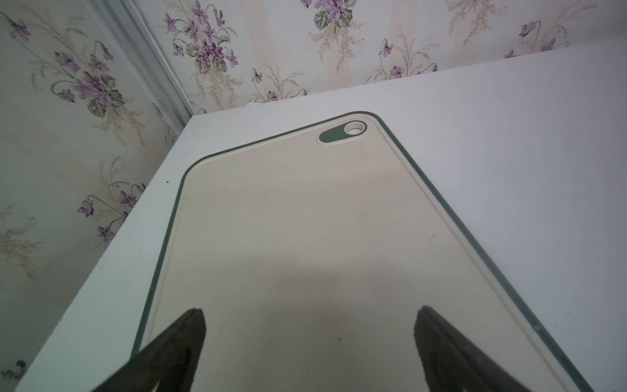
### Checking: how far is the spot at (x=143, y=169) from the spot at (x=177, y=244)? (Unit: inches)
8.0

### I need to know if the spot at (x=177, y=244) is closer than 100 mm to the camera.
No.

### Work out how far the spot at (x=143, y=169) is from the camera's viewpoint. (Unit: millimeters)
368

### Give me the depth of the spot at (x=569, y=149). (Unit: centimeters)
22.1

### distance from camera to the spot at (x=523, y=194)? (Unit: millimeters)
198

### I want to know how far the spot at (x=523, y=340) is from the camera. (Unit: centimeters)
13.5

